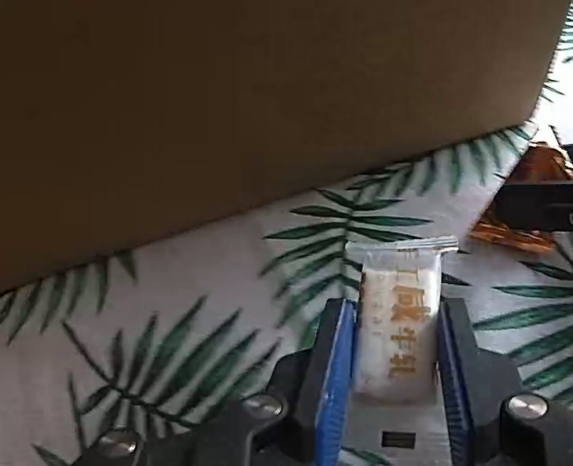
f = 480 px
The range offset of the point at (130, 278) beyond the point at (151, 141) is 4 cm.
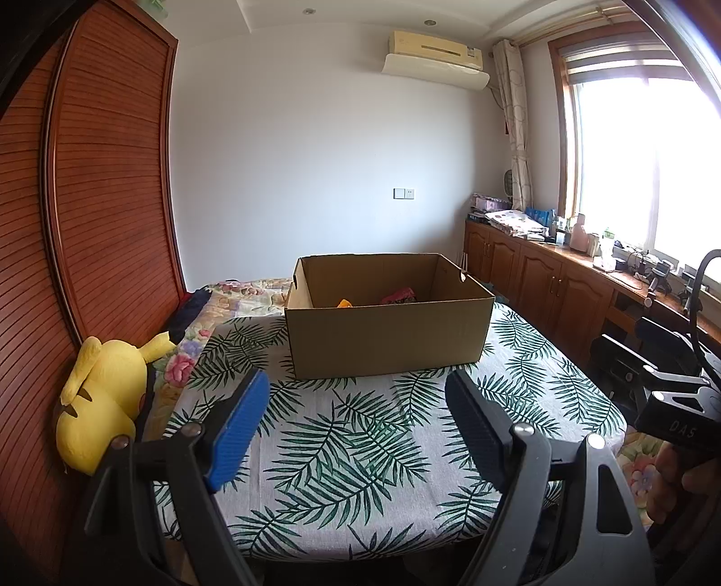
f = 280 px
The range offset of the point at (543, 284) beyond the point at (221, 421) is 133 cm.
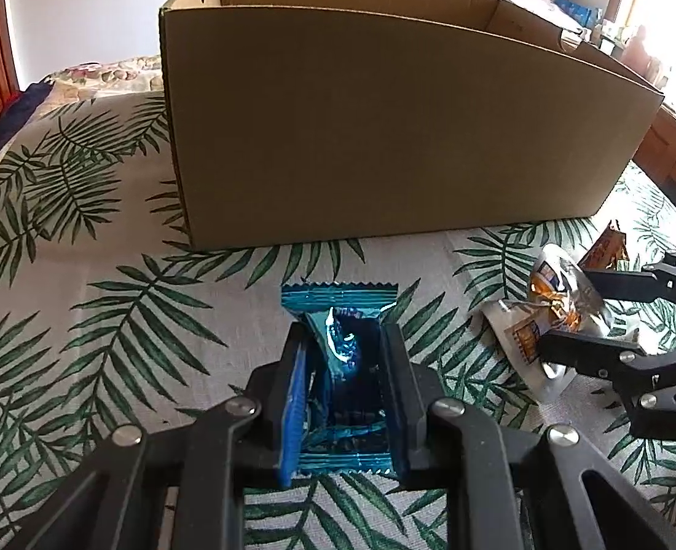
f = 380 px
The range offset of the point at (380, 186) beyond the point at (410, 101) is 4 cm.
